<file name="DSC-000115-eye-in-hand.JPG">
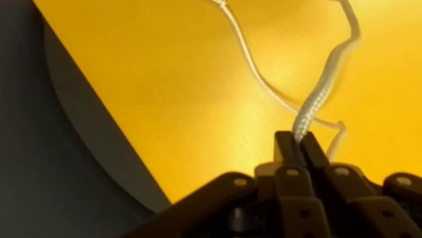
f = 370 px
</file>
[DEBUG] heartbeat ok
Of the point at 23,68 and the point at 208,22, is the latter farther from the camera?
nope

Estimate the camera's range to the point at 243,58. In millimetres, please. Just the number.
491

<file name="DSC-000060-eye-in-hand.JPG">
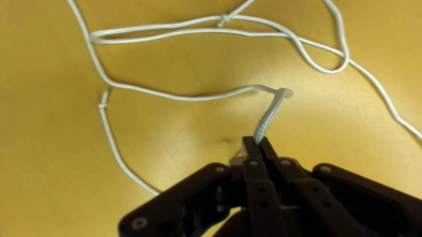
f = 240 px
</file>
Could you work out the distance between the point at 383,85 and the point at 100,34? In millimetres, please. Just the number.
408

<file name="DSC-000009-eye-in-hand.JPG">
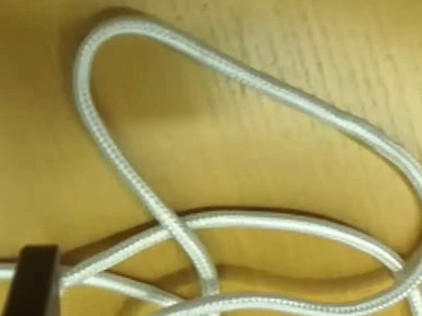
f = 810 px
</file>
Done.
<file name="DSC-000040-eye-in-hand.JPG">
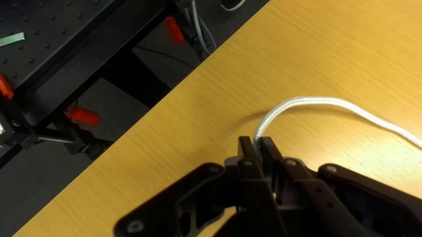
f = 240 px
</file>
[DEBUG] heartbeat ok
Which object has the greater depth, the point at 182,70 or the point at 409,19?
point at 182,70

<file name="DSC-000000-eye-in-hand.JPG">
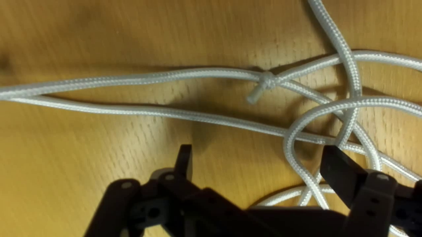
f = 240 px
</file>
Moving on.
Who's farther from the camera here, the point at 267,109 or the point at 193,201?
point at 267,109

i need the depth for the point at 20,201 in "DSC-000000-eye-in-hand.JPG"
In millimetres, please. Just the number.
189

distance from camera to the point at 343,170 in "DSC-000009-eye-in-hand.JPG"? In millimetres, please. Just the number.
304

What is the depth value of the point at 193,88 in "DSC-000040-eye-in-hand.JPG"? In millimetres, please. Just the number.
266

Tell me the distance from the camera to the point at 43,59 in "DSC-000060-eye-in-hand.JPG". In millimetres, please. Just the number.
344

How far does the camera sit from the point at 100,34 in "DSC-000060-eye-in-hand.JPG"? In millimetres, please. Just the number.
336

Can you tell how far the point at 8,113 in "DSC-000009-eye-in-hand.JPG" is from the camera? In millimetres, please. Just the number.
271

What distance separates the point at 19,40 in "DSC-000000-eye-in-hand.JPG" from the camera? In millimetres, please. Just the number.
151

